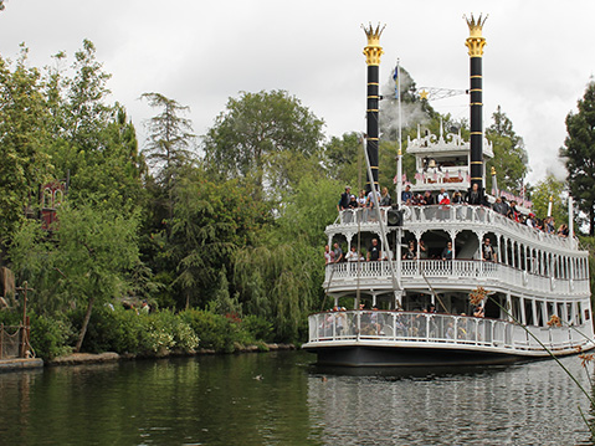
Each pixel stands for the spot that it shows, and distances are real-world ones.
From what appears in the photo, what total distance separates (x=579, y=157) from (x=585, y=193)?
136 inches

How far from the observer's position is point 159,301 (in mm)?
44831

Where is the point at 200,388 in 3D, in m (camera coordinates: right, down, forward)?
(-2.43, 4.15, 23.35)

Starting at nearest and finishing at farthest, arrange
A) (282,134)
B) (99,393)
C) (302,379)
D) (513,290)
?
(99,393) → (302,379) → (513,290) → (282,134)

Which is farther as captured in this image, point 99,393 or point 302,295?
point 302,295

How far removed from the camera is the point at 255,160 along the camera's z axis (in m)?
72.1

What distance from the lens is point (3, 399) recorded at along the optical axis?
20159 millimetres

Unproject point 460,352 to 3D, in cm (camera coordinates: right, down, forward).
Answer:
(500, 397, 2860)

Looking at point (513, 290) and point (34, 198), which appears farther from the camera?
point (34, 198)

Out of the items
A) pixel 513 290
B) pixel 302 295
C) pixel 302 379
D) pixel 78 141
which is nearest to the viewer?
pixel 302 379

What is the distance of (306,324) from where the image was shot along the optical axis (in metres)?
43.4

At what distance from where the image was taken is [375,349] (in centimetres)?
2760

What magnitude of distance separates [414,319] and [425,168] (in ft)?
42.8

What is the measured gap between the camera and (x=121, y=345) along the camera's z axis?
114ft

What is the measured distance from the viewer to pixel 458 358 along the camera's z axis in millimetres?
28932

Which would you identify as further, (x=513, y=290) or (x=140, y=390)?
(x=513, y=290)

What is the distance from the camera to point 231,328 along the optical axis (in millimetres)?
40057

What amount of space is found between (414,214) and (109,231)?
10.9 metres

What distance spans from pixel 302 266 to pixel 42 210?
1301 centimetres

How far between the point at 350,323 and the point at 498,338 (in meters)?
5.50

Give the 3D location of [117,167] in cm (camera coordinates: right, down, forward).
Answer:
(-990, -307, 5111)

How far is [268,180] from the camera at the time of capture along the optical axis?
62.9 m

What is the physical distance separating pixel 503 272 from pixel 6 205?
16.3 metres
